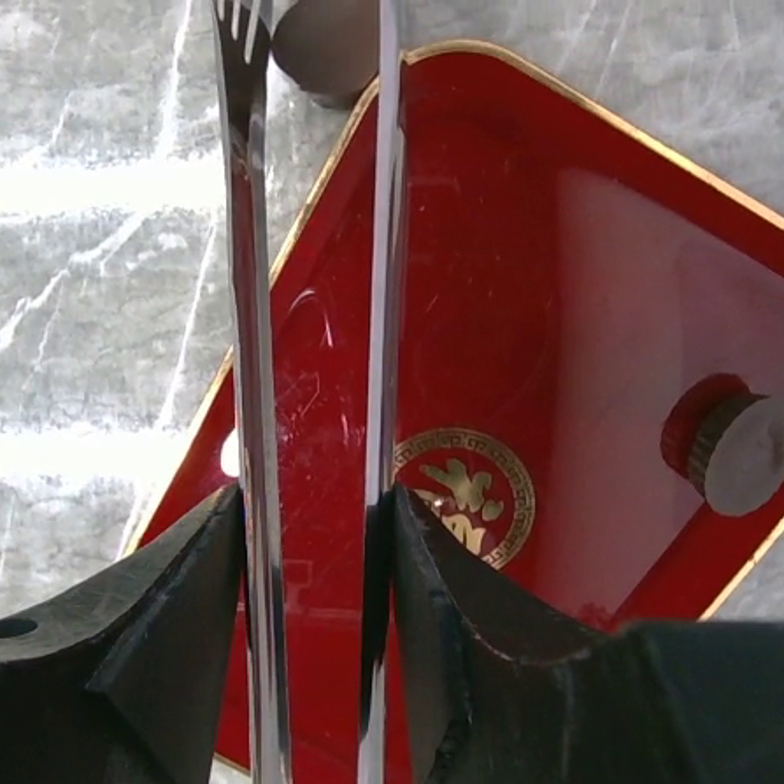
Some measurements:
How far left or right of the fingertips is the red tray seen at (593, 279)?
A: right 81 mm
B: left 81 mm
A
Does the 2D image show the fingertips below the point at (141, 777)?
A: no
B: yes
A
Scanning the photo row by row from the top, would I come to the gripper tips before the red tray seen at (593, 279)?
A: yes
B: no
B
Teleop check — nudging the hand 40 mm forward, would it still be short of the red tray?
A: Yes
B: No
A
